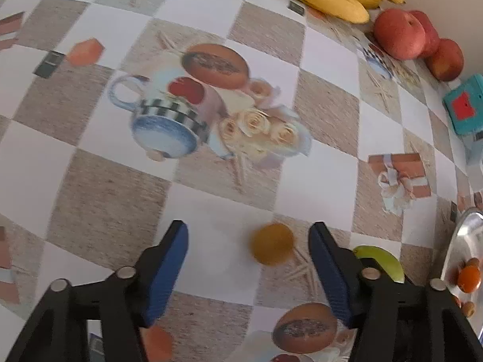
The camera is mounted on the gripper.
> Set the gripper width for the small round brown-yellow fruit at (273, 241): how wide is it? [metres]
0.026 metres or so.
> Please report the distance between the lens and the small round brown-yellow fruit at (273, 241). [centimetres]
Depth: 13.7 centimetres.
